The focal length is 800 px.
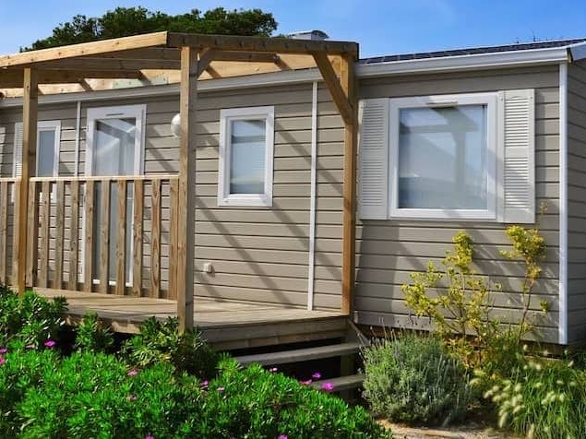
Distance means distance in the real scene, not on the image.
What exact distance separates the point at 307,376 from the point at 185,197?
2179 millimetres

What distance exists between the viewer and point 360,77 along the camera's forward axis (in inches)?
273

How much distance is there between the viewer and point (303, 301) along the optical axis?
710 centimetres

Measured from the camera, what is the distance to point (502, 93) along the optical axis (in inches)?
253

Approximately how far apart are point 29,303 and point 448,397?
3.07m

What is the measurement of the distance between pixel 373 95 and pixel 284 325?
215 cm

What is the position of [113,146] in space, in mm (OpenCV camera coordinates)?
(-1909, -779, 8342)

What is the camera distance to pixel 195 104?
17.3 ft

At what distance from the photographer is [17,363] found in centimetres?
453

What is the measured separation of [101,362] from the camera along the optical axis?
466cm

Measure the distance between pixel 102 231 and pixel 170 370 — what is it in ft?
4.99

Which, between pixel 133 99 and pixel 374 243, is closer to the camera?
pixel 374 243

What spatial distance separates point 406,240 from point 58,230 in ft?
9.34

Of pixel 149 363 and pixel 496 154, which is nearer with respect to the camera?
pixel 149 363

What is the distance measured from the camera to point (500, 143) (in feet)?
21.1

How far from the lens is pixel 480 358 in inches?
240

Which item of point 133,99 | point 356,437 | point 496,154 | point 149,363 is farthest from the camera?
point 133,99

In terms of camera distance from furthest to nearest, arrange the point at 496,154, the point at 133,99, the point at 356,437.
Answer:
the point at 133,99, the point at 496,154, the point at 356,437

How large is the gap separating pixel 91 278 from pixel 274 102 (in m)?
2.47

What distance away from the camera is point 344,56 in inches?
270

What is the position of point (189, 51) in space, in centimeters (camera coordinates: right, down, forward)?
(-69, -112, 525)

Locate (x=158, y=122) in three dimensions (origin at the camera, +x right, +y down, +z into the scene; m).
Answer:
(-1.37, -0.99, 8.00)
